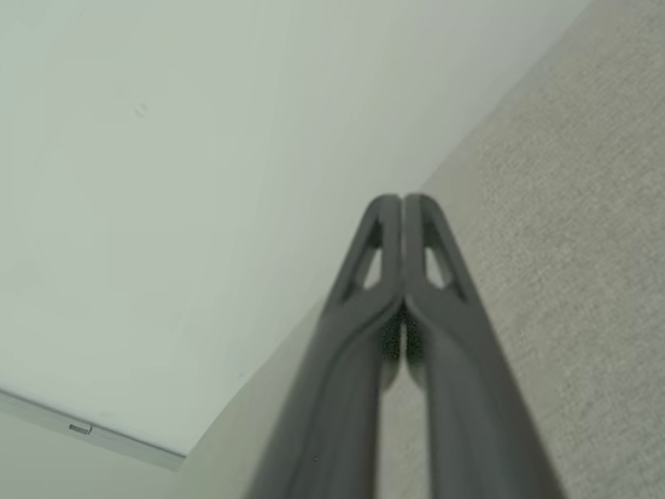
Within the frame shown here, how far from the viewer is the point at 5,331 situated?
98.1 cm

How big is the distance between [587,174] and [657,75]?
57 mm

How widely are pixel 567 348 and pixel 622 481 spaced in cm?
5.6

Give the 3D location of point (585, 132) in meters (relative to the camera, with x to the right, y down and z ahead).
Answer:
(0.130, -0.060, 0.288)

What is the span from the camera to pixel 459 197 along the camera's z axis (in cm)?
39.0

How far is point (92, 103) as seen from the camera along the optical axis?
2.303 ft

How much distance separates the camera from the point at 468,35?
598 mm

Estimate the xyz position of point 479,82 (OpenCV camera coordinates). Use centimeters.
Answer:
(16.4, -18.6, 63.2)

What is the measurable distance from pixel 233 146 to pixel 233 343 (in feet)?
1.172

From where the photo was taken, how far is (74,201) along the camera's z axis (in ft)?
2.624

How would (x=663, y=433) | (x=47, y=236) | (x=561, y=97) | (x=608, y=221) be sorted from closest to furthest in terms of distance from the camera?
(x=663, y=433) < (x=608, y=221) < (x=561, y=97) < (x=47, y=236)

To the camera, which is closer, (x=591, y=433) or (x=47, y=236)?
(x=591, y=433)

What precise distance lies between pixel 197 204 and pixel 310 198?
0.484 feet

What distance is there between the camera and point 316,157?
2.359 ft

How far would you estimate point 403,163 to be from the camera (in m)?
0.710

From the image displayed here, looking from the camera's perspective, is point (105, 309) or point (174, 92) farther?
point (105, 309)

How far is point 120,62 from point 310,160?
0.239m

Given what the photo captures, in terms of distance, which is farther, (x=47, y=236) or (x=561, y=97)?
(x=47, y=236)

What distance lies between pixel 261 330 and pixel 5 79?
18.70 inches

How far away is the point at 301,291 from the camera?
2.848ft

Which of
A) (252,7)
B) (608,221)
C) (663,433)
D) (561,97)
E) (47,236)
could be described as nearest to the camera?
(663,433)

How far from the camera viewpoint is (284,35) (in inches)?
24.50

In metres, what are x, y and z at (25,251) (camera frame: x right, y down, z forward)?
(-0.422, 0.000, 0.868)
